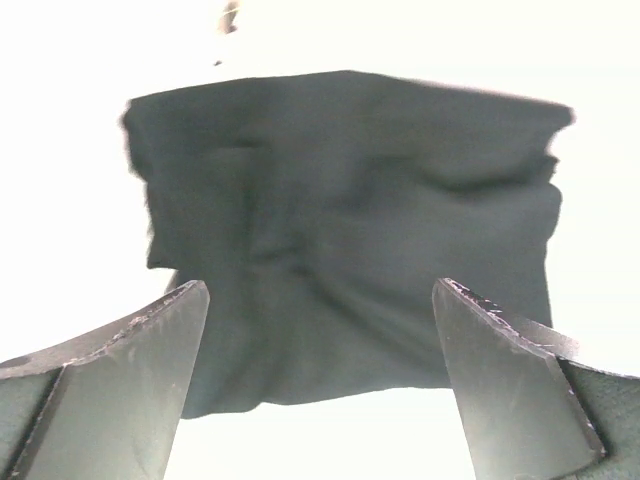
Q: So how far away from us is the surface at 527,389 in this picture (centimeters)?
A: 8.2
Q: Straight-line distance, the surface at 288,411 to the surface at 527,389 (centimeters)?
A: 21.4
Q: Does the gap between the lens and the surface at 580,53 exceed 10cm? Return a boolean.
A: true
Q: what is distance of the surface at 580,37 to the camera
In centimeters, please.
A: 30.2
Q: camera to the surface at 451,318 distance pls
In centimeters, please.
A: 13.0
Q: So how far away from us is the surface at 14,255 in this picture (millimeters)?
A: 248
